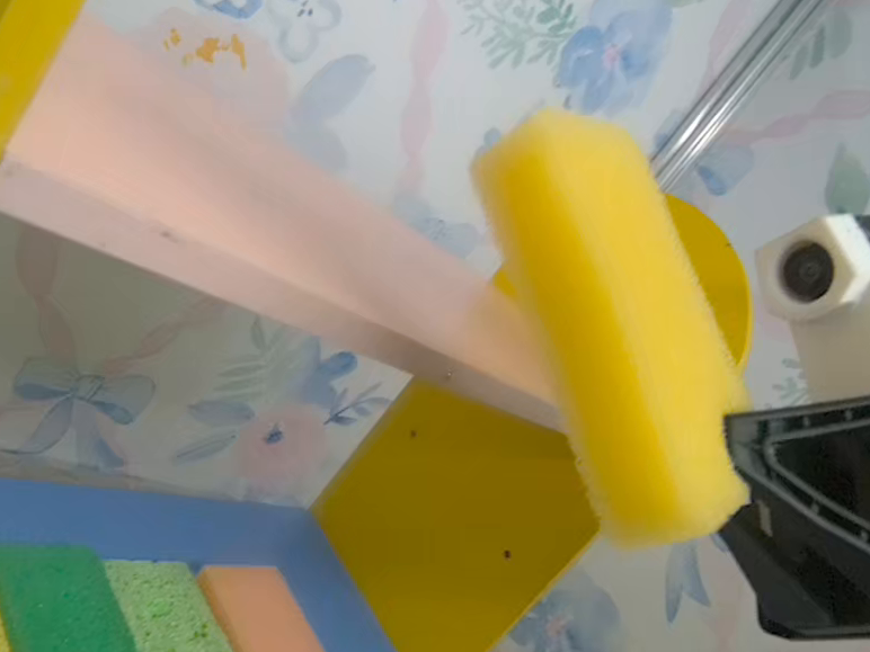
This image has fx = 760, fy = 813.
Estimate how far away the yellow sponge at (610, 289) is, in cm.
19.3
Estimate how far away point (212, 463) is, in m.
0.916
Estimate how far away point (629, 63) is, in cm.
85.7
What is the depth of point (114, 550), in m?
0.492
